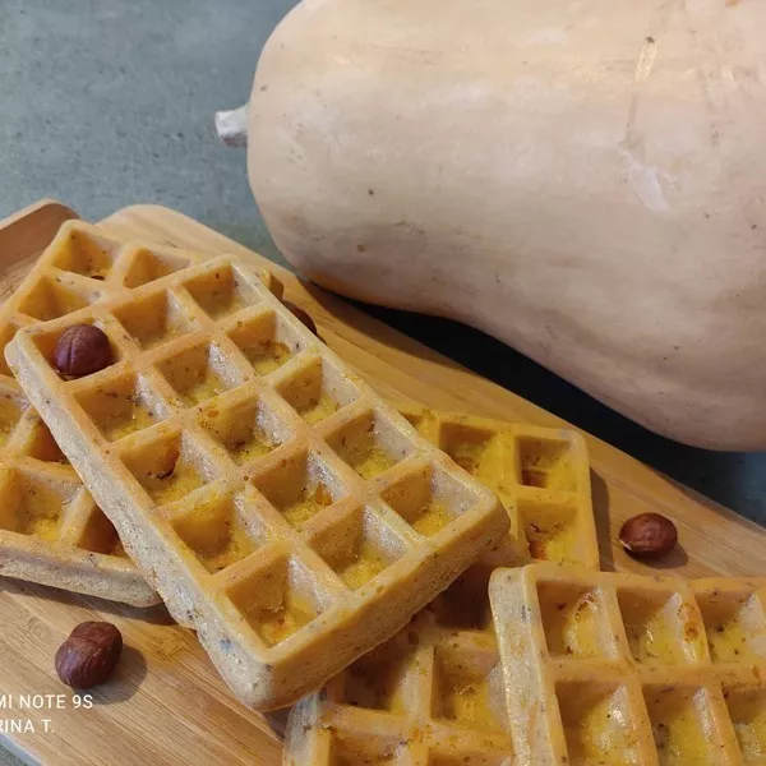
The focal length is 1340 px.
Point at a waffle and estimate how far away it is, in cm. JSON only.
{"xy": [255, 479], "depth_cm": 39.0}
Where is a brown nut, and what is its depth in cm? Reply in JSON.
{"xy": [88, 654], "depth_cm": 38.4}
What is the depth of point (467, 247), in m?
0.447
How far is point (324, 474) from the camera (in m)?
0.398
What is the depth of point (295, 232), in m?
0.483
